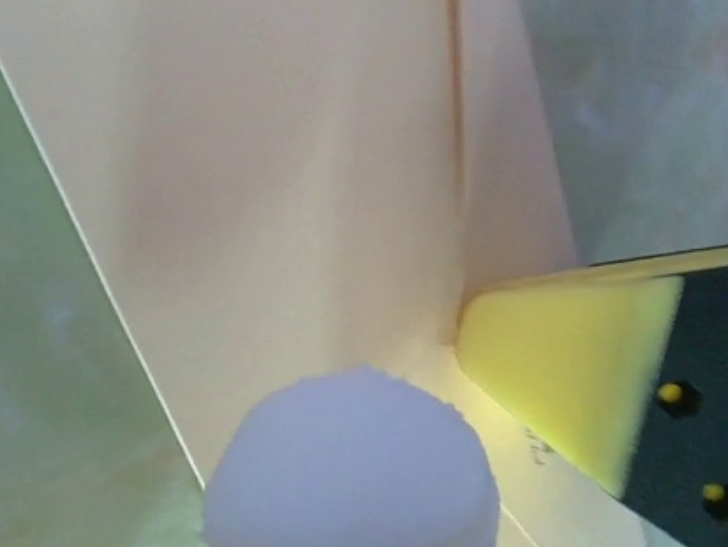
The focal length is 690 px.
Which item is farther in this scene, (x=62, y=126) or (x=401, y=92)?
(x=401, y=92)

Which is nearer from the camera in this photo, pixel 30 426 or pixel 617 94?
pixel 30 426

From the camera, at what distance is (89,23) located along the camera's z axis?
0.096 metres

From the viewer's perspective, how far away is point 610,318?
4.29 inches

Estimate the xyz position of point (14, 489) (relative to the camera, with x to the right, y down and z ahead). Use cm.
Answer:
(-4.6, 2.8, 8.8)

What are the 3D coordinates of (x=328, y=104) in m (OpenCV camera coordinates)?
(-0.006, -0.029, 0.122)

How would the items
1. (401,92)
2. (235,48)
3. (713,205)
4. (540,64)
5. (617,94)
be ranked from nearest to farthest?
(235,48)
(401,92)
(540,64)
(617,94)
(713,205)

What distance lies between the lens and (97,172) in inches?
3.79

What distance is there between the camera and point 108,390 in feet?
0.316

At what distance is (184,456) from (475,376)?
0.057 m

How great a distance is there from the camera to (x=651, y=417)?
106mm

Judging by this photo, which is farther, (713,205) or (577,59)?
(713,205)

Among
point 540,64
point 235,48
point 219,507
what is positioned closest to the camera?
point 219,507

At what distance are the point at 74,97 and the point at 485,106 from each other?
0.280 ft

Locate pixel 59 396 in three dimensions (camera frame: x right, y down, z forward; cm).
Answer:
(-4.1, 1.7, 9.2)

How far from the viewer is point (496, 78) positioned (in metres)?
0.152

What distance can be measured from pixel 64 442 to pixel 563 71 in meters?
0.138

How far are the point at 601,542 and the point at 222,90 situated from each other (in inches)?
5.79

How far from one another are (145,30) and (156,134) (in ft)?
0.048

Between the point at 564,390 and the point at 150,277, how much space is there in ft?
0.224

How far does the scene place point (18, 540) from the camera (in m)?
0.088

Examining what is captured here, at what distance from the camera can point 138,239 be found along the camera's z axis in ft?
0.327

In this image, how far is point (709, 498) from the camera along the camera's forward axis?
105 mm
